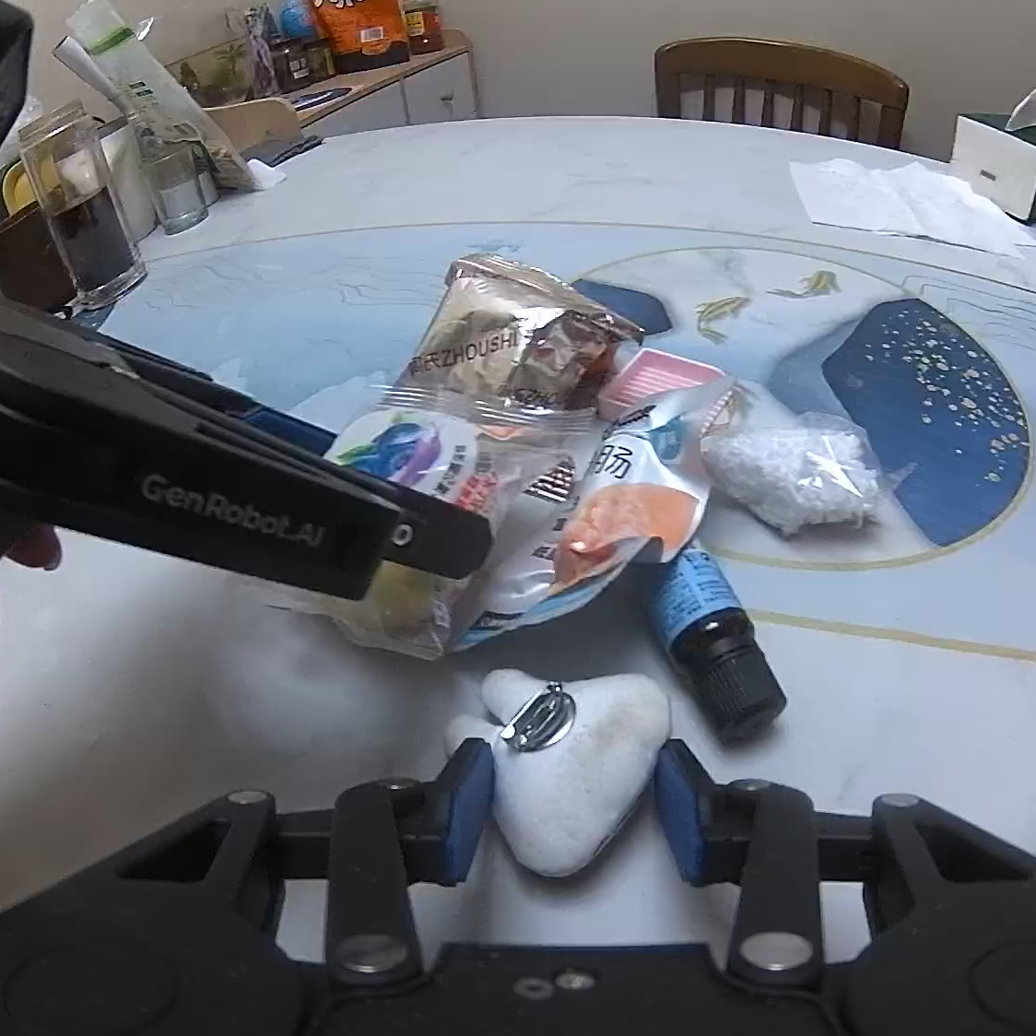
[request] Quick check: width of the dark bottle near (707, 632)? Roughly is fine. Spell it out.
[reply] twenty-three millimetres
[request] For this image, determine the depth of the dark bottle near (707, 632). Roughly is fine. Spell it out.
[reply] one hundred eighty-three millimetres
[request] Length of the dark bottle near (707, 632) (longest side)? Roughly is fine. Spell it out.
[reply] fifty-three millimetres
